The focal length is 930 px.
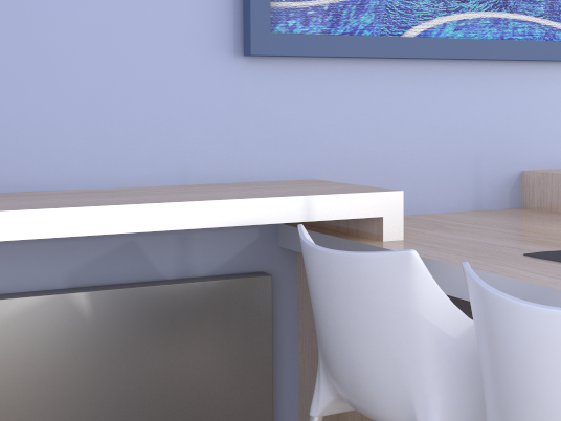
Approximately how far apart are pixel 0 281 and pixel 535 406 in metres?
1.47

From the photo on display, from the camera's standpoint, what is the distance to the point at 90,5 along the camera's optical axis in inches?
93.5

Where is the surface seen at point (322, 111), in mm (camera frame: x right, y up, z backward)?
(123, 289, -2707)

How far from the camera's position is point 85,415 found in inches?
94.1

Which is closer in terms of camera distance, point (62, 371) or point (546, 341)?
point (546, 341)

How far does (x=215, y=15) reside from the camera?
2.53 meters

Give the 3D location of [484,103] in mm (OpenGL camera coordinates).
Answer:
(645, 341, -2962)

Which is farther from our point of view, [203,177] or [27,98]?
[203,177]

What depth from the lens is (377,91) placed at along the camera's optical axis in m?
2.78

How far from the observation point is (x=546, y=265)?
76.1 inches

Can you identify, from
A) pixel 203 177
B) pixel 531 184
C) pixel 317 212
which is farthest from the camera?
pixel 531 184

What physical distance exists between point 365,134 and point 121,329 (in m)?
0.93

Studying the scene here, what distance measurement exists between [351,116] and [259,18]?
1.43 feet

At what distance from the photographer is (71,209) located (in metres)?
1.94

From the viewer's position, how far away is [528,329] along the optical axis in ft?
4.30

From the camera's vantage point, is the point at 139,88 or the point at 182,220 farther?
the point at 139,88

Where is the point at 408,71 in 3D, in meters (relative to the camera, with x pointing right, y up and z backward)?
(0.39, 0.42, -2.83)

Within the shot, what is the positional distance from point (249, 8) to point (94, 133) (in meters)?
0.54

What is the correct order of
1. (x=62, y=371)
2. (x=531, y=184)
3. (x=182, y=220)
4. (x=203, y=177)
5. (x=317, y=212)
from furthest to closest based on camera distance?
(x=531, y=184)
(x=203, y=177)
(x=62, y=371)
(x=317, y=212)
(x=182, y=220)

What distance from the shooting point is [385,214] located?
2289mm

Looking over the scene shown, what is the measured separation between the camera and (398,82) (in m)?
2.81

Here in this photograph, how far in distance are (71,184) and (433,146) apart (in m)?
1.14

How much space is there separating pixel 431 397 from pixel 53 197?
1.01 m
